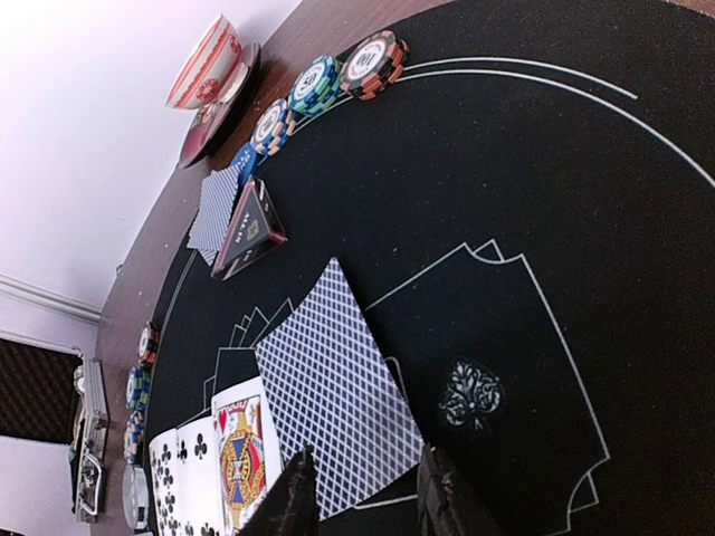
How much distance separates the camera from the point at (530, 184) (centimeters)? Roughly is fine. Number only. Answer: 10
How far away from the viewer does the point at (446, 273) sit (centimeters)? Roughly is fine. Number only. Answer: 12
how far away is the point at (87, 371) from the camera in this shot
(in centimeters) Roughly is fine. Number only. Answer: 48
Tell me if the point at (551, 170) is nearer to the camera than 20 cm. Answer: yes
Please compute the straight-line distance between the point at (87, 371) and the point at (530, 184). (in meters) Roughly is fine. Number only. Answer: 0.65
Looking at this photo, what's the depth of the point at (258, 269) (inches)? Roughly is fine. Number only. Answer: 8
